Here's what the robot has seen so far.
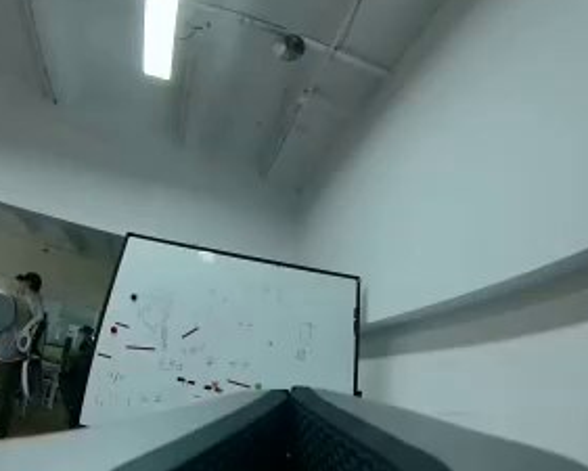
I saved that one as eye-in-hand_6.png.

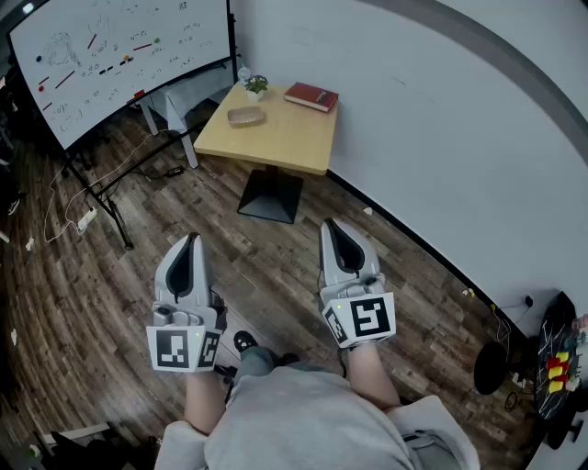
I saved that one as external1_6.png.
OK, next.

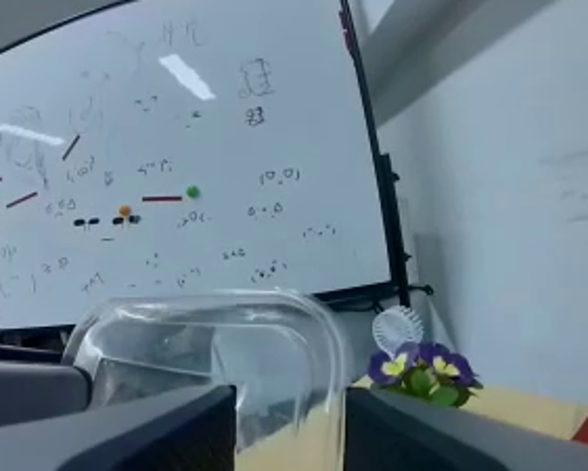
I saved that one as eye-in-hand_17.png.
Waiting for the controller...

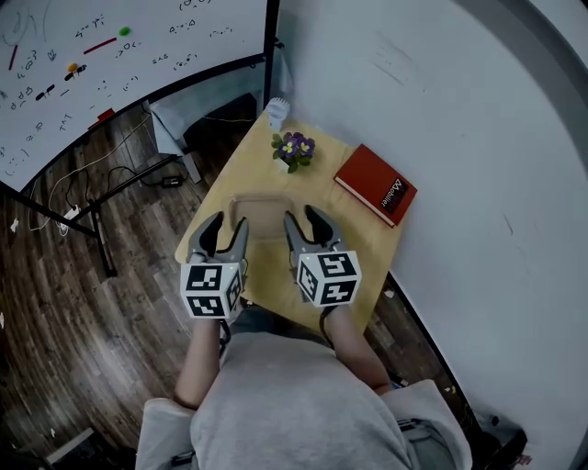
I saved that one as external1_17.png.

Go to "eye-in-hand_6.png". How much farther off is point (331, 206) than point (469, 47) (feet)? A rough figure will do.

By about 4 ft.

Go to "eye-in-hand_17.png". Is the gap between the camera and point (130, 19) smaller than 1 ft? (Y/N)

N.

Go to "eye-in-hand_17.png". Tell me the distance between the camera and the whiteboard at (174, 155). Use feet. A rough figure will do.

The camera is 2 ft from the whiteboard at (174, 155).

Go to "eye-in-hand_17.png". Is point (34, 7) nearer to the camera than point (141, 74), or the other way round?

Point (141, 74) is closest.

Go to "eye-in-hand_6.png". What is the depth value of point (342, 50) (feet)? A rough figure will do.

That's 6 ft.

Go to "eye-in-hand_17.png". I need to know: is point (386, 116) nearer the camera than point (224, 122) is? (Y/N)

N.

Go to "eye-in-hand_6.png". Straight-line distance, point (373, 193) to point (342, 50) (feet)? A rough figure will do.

I get 3 ft.

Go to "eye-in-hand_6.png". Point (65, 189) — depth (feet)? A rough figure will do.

8 ft or so.

